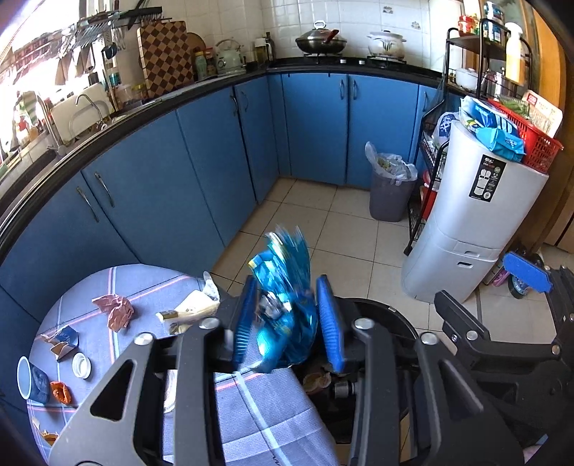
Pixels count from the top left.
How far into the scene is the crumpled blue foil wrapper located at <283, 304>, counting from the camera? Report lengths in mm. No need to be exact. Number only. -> 100
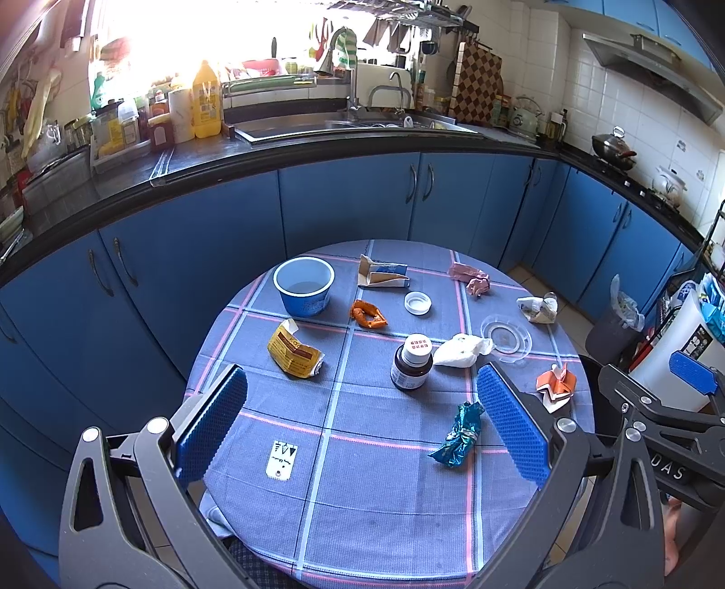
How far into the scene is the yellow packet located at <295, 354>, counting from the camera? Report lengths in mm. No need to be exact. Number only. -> 318
